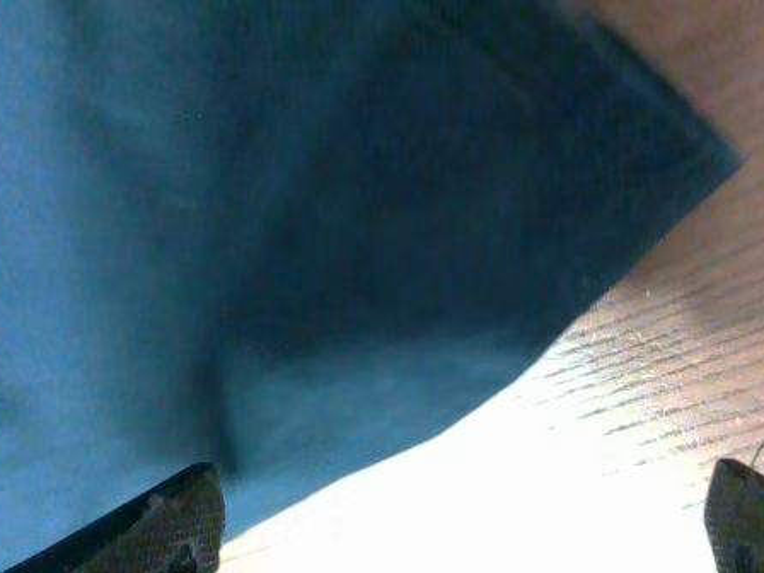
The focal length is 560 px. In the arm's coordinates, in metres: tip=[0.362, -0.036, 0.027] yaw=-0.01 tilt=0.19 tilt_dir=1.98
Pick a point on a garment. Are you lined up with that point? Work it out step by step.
Garment: pixel (289, 207)
Where the gripper would land: (474, 407)
Offset right in the image ≈ -0.041 m
Offset up in the image ≈ 0.048 m
Image right, in the arm's axes = (cos(yaw), sin(yaw)) = (cos(-0.01), sin(-0.01)) = (1.000, -0.010)
Image up, in the arm's axes = (-sin(yaw), cos(yaw)) = (0.010, 1.000)
Move = offset right × image right + offset up × image up = -0.041 × (1.000, -0.010) + 0.048 × (0.010, 1.000) = (-0.041, 0.048) m
Target = tip + move = (0.362, -0.036) + (-0.041, 0.048) = (0.321, 0.012) m
Length of the move = √((-0.041)² + 0.048²) = 0.063 m
Lined up (within 0.02 m)? 0.063 ≥ 0.02, so no
